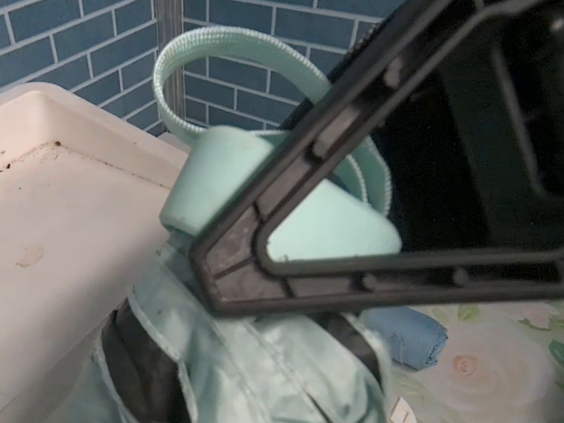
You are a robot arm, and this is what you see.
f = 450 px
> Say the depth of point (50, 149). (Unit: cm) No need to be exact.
31 centimetres
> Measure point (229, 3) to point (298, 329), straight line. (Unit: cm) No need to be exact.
75 centimetres
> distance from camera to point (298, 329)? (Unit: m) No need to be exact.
0.09 metres
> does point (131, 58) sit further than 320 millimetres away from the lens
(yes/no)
yes
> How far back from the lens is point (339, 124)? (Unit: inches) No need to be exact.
4 inches
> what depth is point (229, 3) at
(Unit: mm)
756 millimetres
